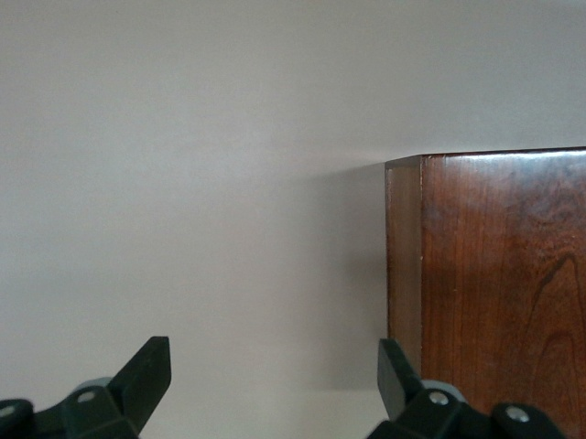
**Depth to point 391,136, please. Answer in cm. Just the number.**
58.0

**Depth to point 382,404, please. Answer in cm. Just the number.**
64.1

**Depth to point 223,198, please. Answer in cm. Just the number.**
61.2

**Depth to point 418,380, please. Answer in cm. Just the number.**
11.7

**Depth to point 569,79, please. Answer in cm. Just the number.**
55.2

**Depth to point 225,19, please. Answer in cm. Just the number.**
57.3

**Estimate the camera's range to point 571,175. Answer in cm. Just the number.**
37.1

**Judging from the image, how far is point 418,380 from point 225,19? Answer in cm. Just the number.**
61.6

